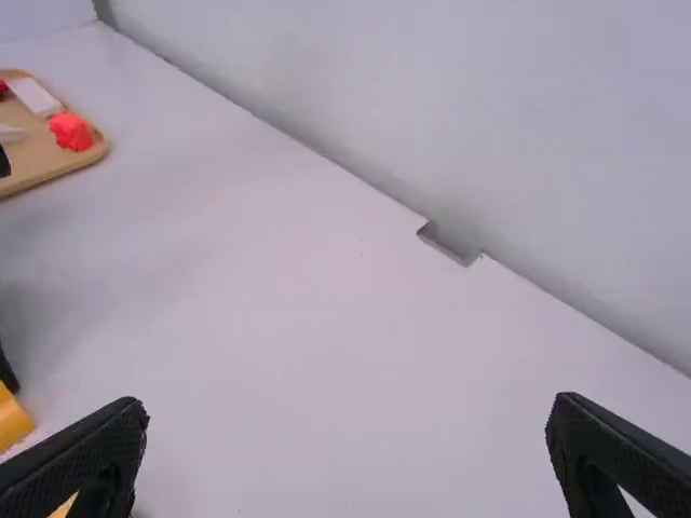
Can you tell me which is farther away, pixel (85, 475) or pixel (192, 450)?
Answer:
pixel (192, 450)
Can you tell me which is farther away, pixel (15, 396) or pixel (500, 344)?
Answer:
pixel (500, 344)
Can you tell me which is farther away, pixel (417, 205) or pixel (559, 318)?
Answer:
pixel (417, 205)
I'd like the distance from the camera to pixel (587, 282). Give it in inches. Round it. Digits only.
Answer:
16
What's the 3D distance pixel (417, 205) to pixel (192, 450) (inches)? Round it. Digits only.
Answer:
13
